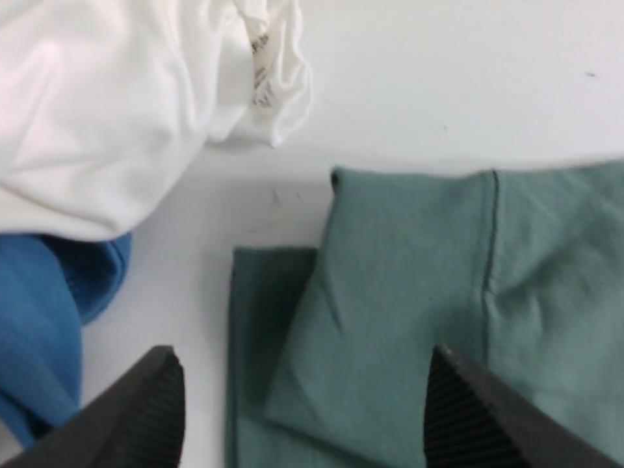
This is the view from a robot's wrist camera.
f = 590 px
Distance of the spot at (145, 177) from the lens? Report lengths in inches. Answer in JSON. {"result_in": 6.3}
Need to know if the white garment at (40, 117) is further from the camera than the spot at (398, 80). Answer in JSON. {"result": false}
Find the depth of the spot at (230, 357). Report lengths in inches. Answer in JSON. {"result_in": 6.8}
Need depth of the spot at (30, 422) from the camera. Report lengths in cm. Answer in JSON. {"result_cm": 13.8}
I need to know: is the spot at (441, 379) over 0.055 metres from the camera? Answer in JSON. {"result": true}
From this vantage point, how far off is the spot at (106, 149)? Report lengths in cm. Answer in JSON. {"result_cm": 15.1}
